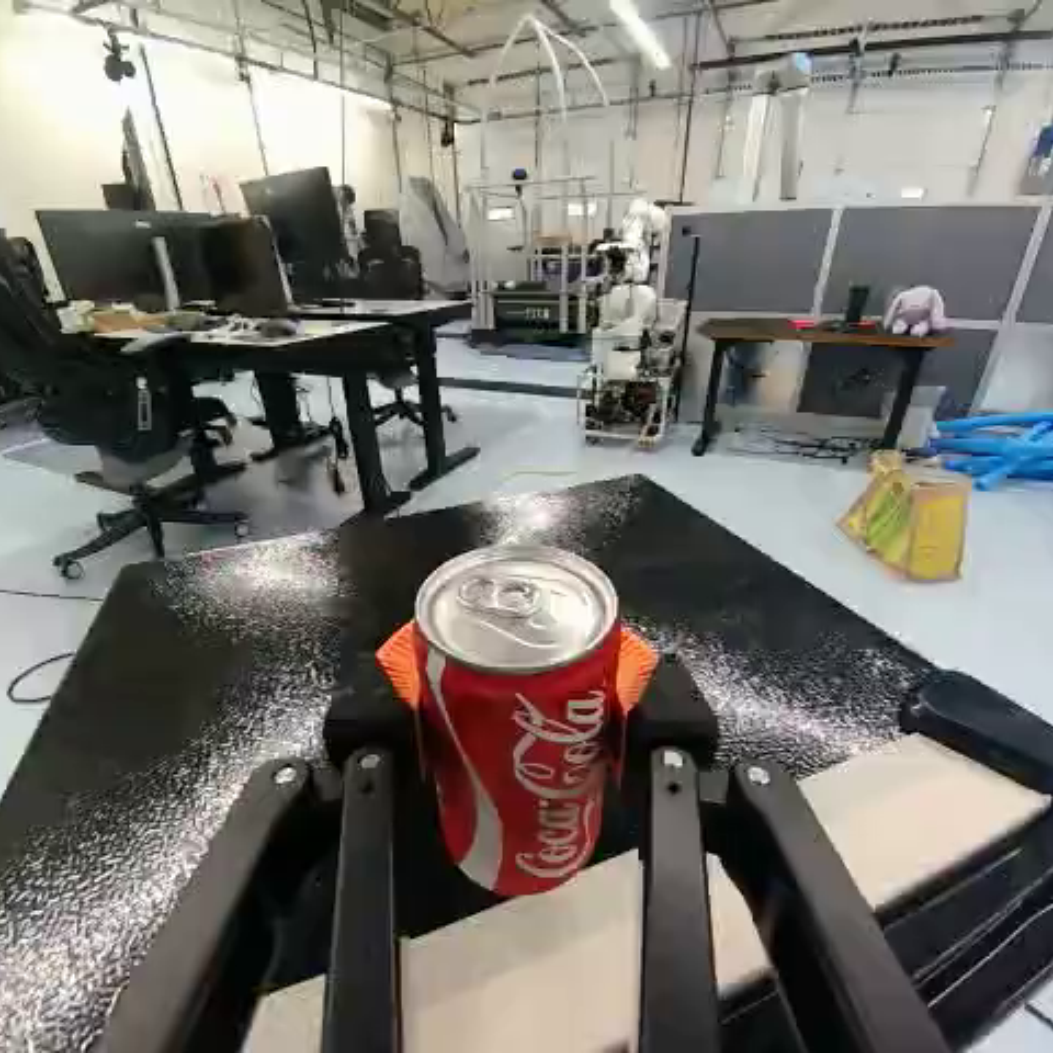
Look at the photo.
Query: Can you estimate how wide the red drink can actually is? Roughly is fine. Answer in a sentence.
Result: I'd estimate 5 cm.
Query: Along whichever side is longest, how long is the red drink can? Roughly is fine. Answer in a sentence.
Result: I'd guess 11 cm.
